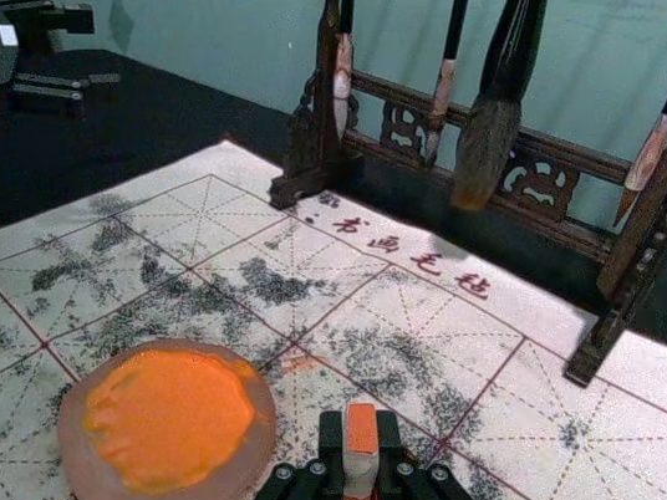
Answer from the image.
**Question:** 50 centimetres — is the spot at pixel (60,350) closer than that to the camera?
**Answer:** yes

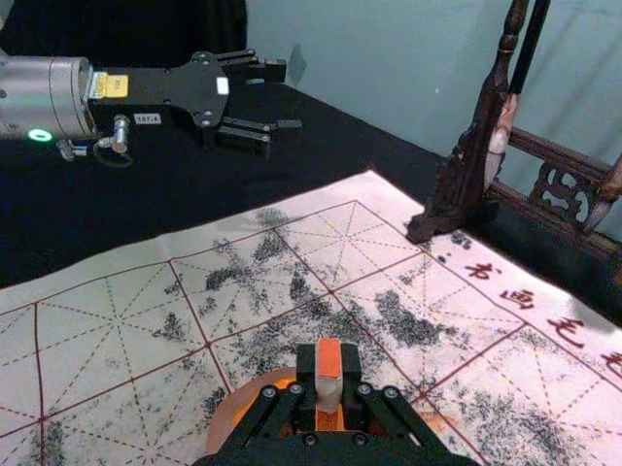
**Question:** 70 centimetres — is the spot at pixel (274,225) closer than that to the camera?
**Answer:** yes

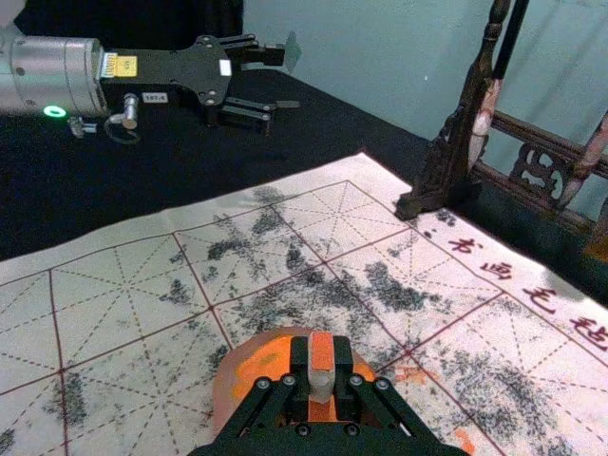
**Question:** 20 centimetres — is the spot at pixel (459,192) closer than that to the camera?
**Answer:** no

